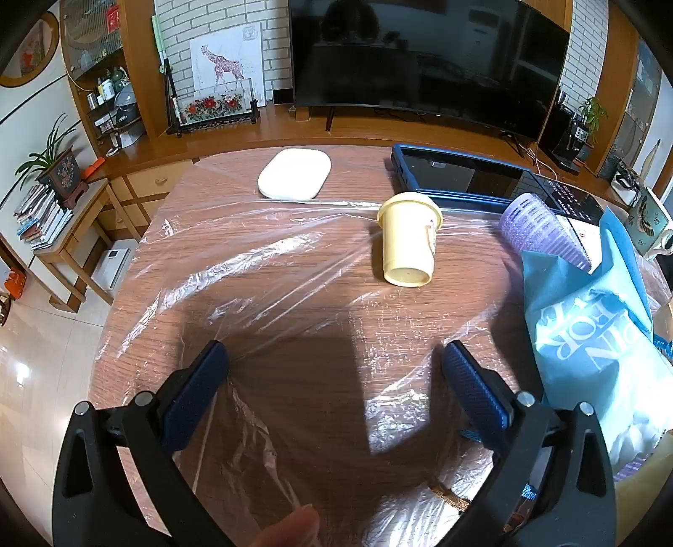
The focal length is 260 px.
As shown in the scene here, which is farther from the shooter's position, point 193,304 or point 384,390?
point 193,304

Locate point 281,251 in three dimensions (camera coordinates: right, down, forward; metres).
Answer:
(-0.030, -0.013, 0.145)

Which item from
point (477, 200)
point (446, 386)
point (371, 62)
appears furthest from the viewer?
point (371, 62)

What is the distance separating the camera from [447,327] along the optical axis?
0.119m

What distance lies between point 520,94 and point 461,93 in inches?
12.67

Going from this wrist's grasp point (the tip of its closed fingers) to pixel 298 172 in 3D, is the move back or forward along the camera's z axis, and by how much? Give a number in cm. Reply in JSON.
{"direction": "forward", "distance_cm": 3.7}

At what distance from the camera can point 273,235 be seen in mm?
152

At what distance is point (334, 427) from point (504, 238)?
0.536 feet

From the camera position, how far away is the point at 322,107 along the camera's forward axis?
3.344 feet

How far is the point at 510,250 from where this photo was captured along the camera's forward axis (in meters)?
0.149

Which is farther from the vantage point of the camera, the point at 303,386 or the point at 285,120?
the point at 285,120

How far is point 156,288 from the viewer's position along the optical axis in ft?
0.423

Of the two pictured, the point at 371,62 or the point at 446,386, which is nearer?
the point at 446,386

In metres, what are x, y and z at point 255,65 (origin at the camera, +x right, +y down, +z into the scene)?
(-0.397, -1.065, 0.949)

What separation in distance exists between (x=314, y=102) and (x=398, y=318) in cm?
105.6

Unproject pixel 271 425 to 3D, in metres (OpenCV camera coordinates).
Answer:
(-0.026, 0.063, 0.093)

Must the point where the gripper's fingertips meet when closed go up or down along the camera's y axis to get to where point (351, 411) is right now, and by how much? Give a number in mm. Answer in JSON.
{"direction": "down", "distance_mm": 22}

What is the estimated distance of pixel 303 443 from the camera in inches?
3.50

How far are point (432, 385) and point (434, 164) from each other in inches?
6.10

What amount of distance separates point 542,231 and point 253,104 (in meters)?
1.193

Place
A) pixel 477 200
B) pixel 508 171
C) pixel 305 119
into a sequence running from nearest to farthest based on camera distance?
pixel 477 200 < pixel 508 171 < pixel 305 119

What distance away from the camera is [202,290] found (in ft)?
0.425

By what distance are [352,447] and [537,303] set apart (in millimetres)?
106

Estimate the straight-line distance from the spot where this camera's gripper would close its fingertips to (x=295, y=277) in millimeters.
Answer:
39

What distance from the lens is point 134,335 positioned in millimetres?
111

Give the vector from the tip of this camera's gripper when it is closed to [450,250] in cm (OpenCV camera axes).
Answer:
(7.2, -5.0, 1.7)

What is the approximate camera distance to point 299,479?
0.260ft
